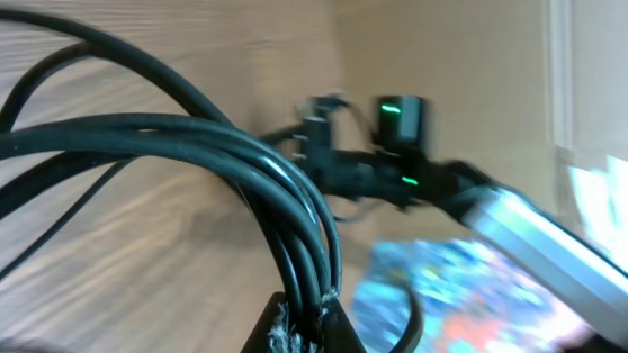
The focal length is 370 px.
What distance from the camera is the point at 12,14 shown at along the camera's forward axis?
9.99 inches

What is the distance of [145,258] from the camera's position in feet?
1.09

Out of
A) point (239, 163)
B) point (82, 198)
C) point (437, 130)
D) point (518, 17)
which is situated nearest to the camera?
point (239, 163)

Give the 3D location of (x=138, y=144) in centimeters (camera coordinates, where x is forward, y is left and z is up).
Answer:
(7.3, 3.5, 0.6)

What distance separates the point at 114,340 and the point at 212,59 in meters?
0.32

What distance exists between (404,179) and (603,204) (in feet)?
1.96

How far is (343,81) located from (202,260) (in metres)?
0.60

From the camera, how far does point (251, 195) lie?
3.24 inches

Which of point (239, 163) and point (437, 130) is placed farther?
point (437, 130)

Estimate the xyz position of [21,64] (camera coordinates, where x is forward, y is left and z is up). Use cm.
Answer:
(25.8, 20.8, 8.0)

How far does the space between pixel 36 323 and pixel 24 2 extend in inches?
9.04

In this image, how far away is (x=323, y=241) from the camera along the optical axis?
9.1 cm

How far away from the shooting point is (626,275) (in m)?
0.35

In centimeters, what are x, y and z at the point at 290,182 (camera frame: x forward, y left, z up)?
(8.6, 0.5, -0.1)

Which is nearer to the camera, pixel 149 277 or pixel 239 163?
pixel 239 163

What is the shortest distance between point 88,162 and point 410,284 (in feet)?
3.54

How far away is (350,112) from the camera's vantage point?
0.87 metres

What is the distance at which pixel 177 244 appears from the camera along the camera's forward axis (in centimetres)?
36.8

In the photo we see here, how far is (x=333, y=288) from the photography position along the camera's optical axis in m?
0.09

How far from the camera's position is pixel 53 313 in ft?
0.85

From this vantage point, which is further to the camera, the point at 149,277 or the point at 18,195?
the point at 149,277

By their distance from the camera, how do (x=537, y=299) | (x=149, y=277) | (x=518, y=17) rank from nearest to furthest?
(x=149, y=277) → (x=518, y=17) → (x=537, y=299)

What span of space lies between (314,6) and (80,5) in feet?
1.75
